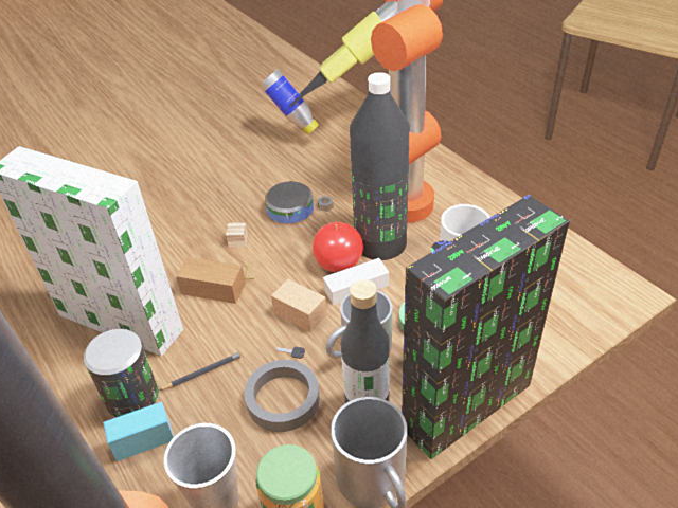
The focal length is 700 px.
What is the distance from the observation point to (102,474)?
23.81 inches

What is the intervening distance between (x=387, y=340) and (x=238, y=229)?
0.43m

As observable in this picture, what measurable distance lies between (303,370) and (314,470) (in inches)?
8.09

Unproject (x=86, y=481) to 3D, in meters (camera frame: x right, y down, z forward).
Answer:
(-0.207, 0.186, 0.573)

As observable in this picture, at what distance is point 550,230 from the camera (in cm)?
74.6

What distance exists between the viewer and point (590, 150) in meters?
2.61

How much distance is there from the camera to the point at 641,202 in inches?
94.03

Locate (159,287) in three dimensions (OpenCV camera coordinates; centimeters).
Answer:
(-25.1, 4.7, 97.8)

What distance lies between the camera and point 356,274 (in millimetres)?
1093

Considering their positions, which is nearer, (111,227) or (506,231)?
(506,231)

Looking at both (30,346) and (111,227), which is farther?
(30,346)

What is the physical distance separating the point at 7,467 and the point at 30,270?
29.25 inches

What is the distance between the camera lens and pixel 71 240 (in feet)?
3.04

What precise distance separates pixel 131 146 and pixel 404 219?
631 millimetres

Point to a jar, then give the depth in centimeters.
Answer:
(288, 478), 77.9 centimeters

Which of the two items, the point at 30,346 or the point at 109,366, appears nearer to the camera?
the point at 109,366

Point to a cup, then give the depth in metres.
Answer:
(202, 465), 0.858 metres

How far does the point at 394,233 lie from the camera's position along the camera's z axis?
3.674 feet

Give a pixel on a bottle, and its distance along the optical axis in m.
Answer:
(285,98), 1.324 m

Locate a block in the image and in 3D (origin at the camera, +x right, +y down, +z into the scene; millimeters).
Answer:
(344, 278), at (9, 39, 1088)

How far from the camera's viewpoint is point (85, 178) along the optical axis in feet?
2.88
